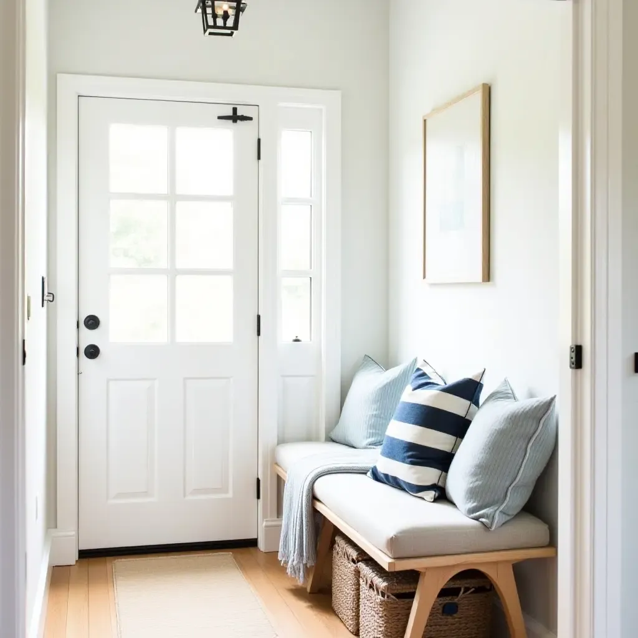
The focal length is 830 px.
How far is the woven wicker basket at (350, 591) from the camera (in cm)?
299.6
